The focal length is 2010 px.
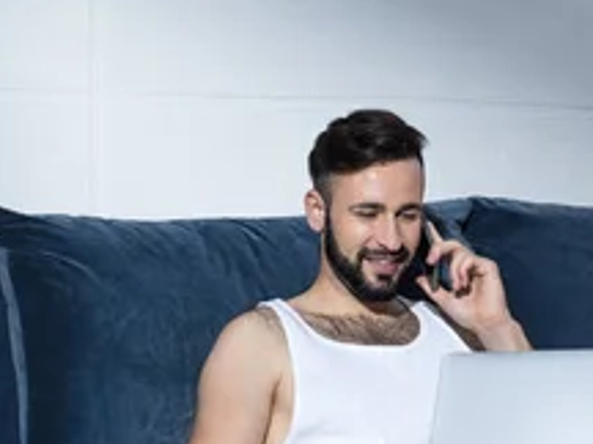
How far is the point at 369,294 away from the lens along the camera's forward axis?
10.4 feet

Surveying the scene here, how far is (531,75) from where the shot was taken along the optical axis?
4108 mm

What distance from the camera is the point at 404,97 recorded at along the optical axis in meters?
3.98

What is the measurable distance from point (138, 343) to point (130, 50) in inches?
34.7

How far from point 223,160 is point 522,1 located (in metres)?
0.76

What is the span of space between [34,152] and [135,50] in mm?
274

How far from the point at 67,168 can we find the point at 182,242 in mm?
562

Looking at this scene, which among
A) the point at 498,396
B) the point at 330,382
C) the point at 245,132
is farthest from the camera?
the point at 245,132

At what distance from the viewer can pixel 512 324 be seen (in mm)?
3345

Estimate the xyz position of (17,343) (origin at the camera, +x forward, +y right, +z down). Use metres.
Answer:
(3.03, -0.42, 0.18)

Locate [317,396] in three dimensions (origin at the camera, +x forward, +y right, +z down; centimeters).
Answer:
(302, 3, 26)

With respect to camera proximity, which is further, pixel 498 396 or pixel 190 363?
pixel 190 363

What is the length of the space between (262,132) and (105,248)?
0.80 m

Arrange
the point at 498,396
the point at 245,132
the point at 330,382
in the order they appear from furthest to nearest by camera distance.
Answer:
the point at 245,132, the point at 330,382, the point at 498,396

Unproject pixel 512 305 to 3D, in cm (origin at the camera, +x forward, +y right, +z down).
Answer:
(349, 37, 15)

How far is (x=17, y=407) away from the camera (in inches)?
119

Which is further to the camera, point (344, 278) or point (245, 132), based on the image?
point (245, 132)

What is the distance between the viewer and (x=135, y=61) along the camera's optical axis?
3.75 metres

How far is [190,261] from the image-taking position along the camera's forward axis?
3160 mm

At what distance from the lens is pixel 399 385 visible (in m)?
3.09

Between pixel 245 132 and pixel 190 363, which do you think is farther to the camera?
pixel 245 132

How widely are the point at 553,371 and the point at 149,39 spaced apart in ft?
5.08

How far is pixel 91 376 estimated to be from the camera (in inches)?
117
